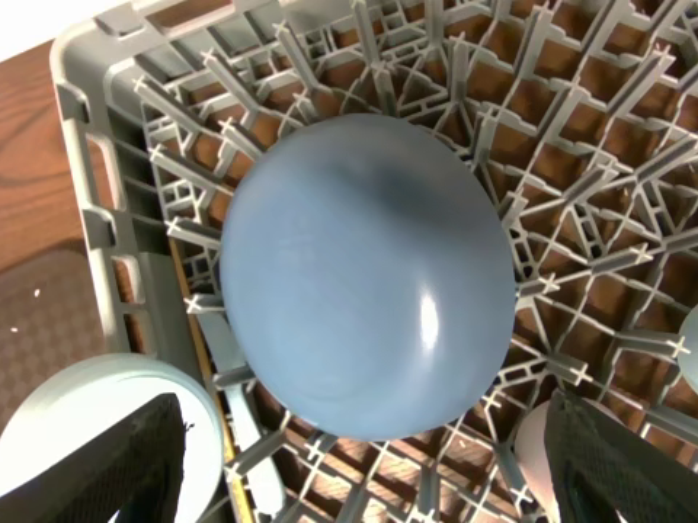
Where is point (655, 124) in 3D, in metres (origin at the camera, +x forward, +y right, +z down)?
(0.329, 0.221, -0.099)

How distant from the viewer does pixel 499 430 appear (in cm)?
33.6

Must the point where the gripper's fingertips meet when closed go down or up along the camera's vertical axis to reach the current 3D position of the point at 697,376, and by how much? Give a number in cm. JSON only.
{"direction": "down", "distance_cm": 3.4}

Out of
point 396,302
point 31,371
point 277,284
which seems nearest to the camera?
point 396,302

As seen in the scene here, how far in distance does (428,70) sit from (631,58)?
14.9 cm

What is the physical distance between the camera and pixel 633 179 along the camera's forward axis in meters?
0.33

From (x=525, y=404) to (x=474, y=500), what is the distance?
3.04 inches

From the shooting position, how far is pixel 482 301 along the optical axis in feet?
0.74

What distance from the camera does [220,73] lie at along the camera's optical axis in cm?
33.8

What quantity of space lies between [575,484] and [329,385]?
0.591ft

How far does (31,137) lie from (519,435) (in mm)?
495

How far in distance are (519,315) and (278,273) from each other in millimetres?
185

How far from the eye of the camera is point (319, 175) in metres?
0.24

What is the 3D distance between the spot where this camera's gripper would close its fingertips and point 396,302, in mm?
134

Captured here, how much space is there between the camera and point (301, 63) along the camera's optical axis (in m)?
0.35

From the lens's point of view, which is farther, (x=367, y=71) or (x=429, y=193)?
(x=367, y=71)

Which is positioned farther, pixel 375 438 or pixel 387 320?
pixel 375 438

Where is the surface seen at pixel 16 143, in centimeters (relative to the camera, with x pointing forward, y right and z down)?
(45.3, -31.3, -11.2)

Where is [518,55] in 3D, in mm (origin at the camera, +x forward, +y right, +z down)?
(339, 124, -151)

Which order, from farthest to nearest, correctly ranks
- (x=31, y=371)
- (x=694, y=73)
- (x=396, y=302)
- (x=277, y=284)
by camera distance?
(x=31, y=371), (x=694, y=73), (x=277, y=284), (x=396, y=302)

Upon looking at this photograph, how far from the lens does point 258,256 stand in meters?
0.27

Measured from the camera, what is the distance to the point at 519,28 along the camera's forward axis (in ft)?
1.19

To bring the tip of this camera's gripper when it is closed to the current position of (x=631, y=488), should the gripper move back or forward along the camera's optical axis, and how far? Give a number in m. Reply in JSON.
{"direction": "back", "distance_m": 0.023}

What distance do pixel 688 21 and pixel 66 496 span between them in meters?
0.44

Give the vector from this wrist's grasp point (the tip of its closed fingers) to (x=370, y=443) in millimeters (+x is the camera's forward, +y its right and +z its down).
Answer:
(266, 13, 105)

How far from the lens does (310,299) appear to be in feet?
0.82
